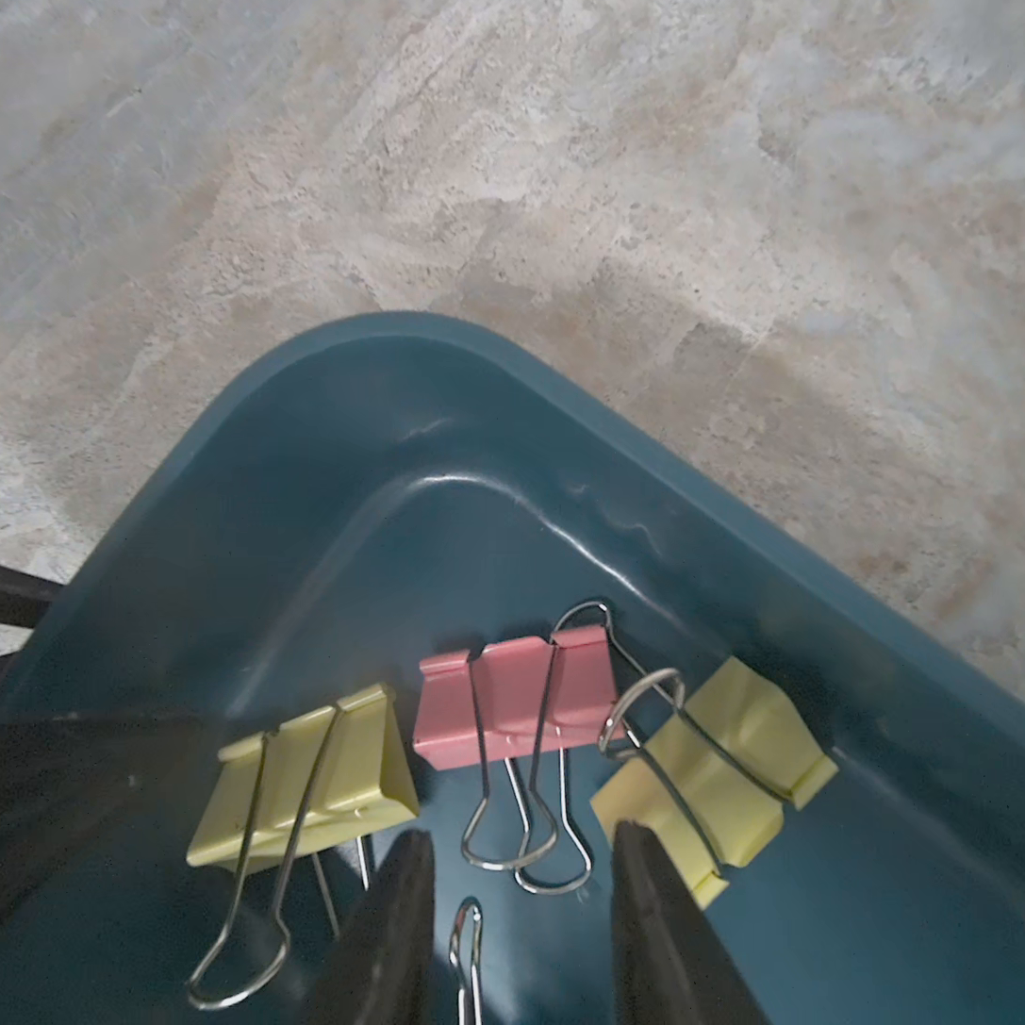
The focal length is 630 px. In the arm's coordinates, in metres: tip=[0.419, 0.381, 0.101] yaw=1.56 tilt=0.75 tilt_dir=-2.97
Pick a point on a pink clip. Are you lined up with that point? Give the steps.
Pink clip: at (508, 669)
Going straight down, the gripper lands at: (574, 782)
Error right in the image ≈ -0.015 m
Error up in the image ≈ 0.027 m
Image right, in the arm's axes = (cos(yaw), sin(yaw)) = (cos(1.56), sin(1.56)) = (0.011, 1.000)
Image up, in the arm's axes = (-sin(yaw), cos(yaw)) = (-1.000, 0.011)
Move = error right × image right + error up × image up = -0.015 × (0.011, 1.000) + 0.027 × (-1.000, 0.011) = (-0.027, -0.015) m
New position = tip + move = (0.419, 0.381) + (-0.027, -0.015) = (0.392, 0.366) m
Distance to move = √((-0.027)² + (-0.015)²) = 0.031 m
Lined up (within 0.02 m)? 0.031 ≥ 0.02, so no
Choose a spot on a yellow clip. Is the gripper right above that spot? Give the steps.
Yellow clip: at (364, 799)
Going straight down, the gripper lands at: (574, 782)
Error right in the image ≈ -0.047 m
Error up in the image ≈ -0.002 m
Image right, in the arm's axes = (cos(yaw), sin(yaw)) = (cos(1.56), sin(1.56)) = (0.011, 1.000)
Image up, in the arm's axes = (-sin(yaw), cos(yaw)) = (-1.000, 0.011)
Move = error right × image right + error up × image up = -0.047 × (0.011, 1.000) + (-0.002) × (-1.000, 0.011) = (0.001, -0.047) m
New position = tip + move = (0.419, 0.381) + (0.001, -0.047) = (0.420, 0.334) m
Distance to move = √(0.001² + (-0.047)²) = 0.047 m
Lined up (within 0.02 m)? 0.047 ≥ 0.02, so no
